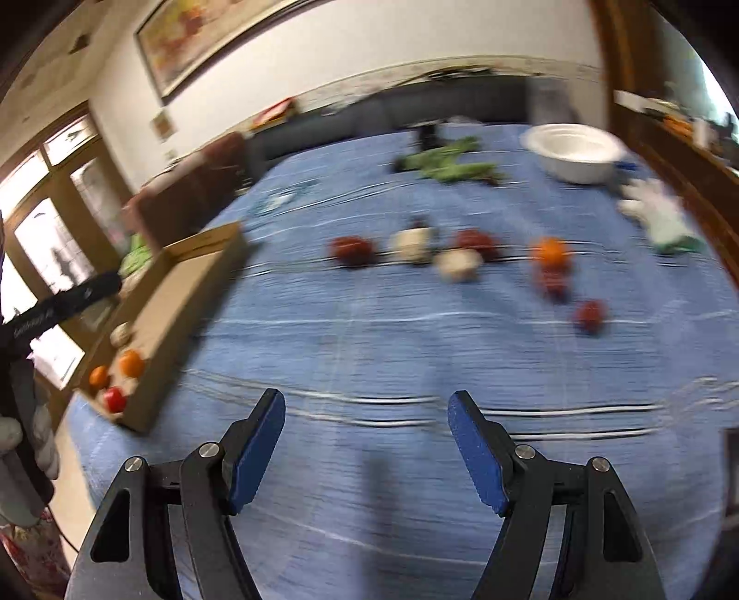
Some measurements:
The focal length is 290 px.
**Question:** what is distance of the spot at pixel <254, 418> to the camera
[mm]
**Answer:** Approximately 86 mm.

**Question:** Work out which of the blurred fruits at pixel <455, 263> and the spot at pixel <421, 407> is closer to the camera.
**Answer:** It's the spot at pixel <421, 407>.

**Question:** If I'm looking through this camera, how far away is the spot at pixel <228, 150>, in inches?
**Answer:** Depth: 58.5 in.

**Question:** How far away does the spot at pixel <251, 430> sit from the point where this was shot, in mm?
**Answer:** I'd estimate 80 mm.

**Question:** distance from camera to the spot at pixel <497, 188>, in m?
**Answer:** Approximately 0.306 m.

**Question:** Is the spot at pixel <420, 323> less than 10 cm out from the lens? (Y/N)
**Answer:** N

